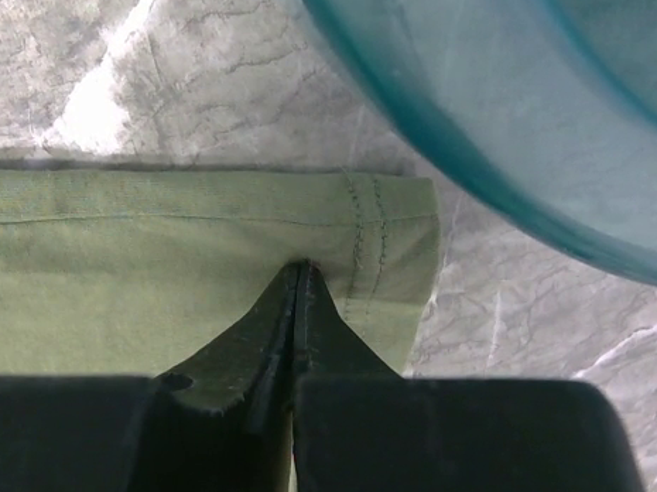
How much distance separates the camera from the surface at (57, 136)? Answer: 12.0 centimeters
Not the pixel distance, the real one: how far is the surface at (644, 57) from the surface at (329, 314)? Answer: 10.7 centimeters
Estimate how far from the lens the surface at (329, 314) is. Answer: 10.9 centimeters
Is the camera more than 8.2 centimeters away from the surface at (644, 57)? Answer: yes
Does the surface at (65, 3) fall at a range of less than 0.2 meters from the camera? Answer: yes
